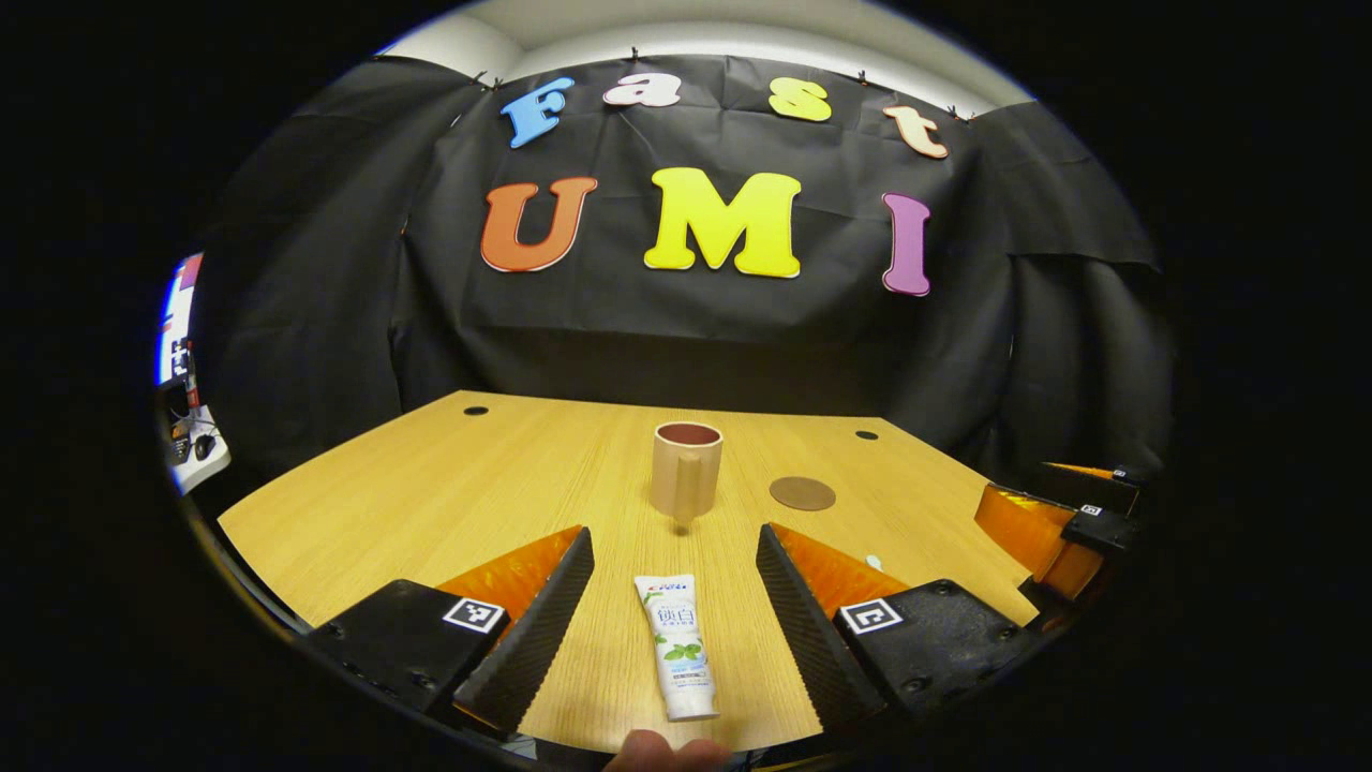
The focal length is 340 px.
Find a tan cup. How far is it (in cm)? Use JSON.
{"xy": [679, 486], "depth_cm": 30.7}
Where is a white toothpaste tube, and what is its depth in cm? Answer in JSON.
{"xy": [665, 591], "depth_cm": 21.1}
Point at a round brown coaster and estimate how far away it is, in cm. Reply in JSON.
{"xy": [798, 491], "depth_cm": 39.6}
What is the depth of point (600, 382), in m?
0.726
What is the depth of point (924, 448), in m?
0.539
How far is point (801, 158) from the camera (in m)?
0.625
